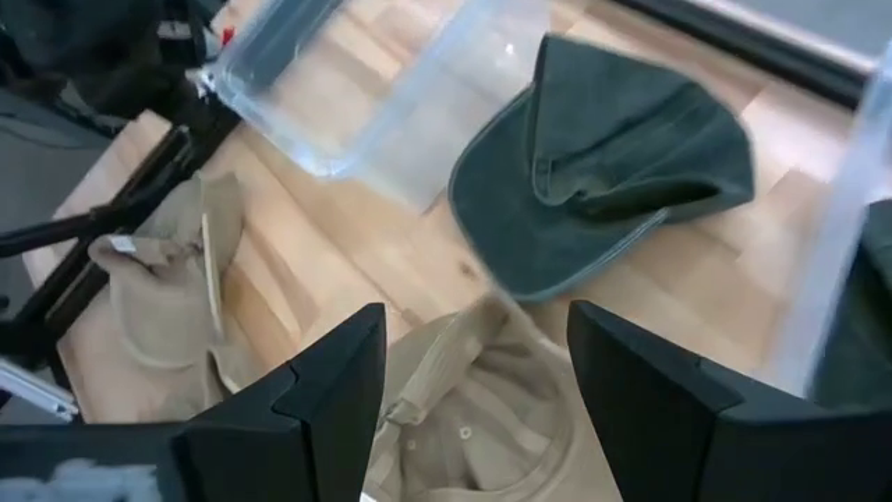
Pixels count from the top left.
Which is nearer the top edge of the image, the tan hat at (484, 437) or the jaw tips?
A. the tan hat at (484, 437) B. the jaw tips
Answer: B
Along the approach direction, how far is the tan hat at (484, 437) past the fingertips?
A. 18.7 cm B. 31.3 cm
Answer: A
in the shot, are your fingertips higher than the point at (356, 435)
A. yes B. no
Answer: A
